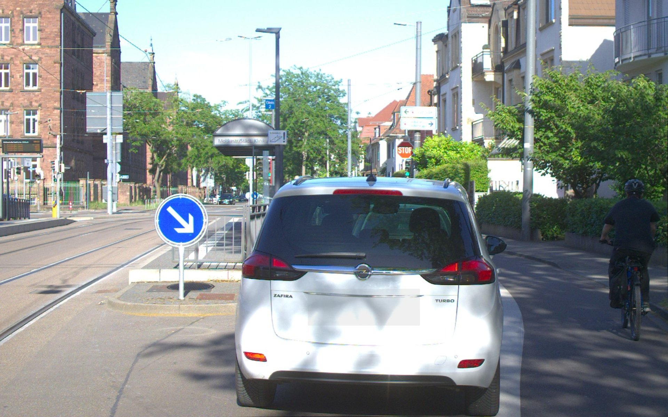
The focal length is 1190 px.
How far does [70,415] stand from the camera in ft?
26.5

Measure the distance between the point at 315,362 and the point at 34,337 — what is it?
5.71 metres

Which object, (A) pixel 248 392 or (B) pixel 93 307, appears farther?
(B) pixel 93 307

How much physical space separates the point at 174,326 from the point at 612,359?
4818 millimetres

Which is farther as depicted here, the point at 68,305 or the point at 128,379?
the point at 68,305

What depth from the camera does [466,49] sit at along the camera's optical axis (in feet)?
229

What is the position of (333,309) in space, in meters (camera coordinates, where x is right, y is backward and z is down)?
(0.01, -7.53, 0.66)

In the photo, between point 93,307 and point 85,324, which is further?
point 93,307

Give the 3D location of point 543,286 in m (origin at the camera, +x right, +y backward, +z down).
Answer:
(3.53, -19.87, 1.36)

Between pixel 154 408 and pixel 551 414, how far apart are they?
9.21 ft

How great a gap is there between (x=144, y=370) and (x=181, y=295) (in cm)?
517

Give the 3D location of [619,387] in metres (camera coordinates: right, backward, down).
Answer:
(2.35, -9.72, 1.49)

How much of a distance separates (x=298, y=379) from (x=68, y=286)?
1178 centimetres

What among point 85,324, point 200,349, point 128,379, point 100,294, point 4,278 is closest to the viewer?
point 128,379

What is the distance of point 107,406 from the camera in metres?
8.40

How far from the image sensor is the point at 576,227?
34.0 metres

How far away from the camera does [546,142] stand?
116 feet

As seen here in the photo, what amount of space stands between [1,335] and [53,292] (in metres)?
5.17

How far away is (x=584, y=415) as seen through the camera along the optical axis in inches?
331

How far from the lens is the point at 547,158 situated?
38433 millimetres

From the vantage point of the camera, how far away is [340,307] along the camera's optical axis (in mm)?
7615

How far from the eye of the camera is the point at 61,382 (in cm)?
951

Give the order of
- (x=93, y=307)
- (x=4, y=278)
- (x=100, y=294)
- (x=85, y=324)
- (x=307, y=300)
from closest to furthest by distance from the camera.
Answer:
(x=307, y=300), (x=85, y=324), (x=93, y=307), (x=100, y=294), (x=4, y=278)
